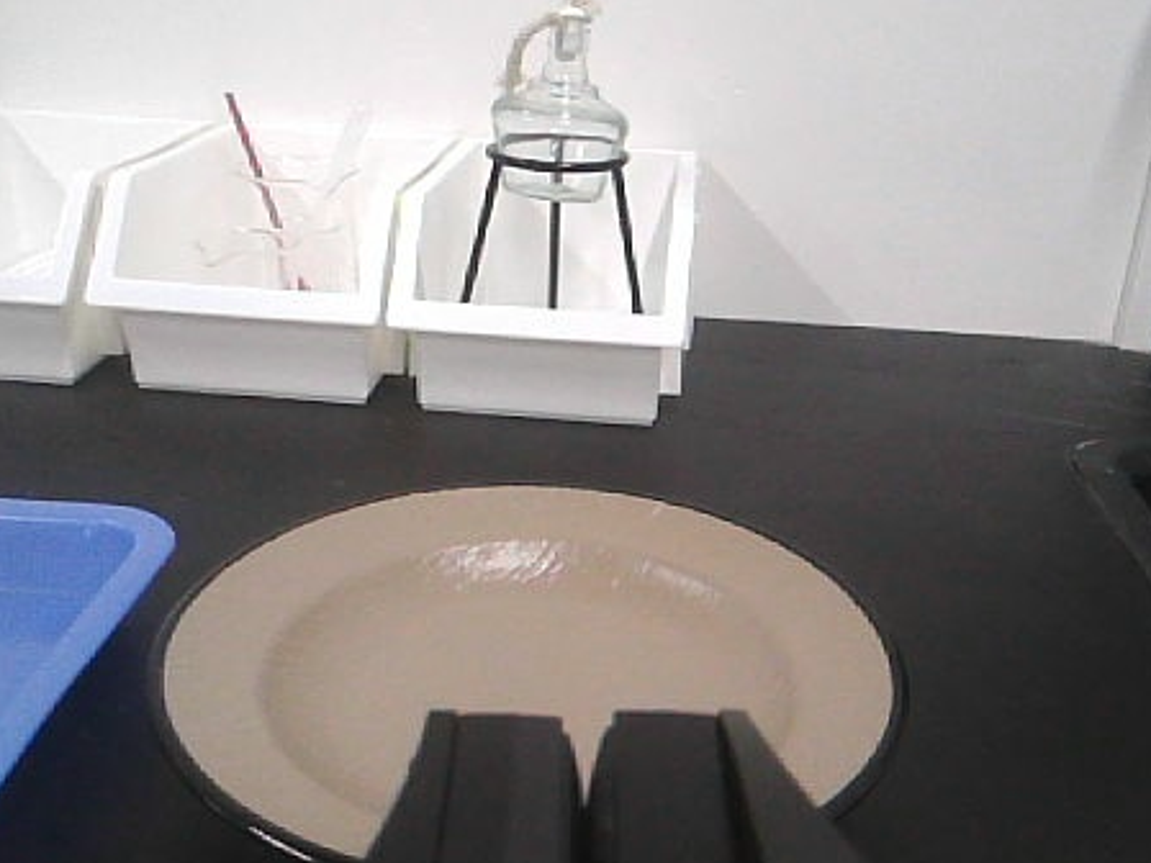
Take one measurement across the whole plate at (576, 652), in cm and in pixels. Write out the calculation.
True size ≈ 21.8 cm
Endpoints: (165, 700), (869, 619)
Size in pixels = √((869 - 165)² + (700 - 619)²) = 709 px
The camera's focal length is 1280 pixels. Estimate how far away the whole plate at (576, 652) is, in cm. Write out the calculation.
Distance = focal length · true size / size in pixels = 1280 · 21.8 / 709 = 39.4 cm
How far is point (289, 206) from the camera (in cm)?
81.1
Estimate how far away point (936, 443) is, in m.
0.679
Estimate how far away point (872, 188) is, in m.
0.827
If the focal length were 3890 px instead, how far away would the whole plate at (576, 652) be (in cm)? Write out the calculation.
Distance = focal length · true size / size in pixels = 3890 · 21.8 / 709 = 119.6 cm
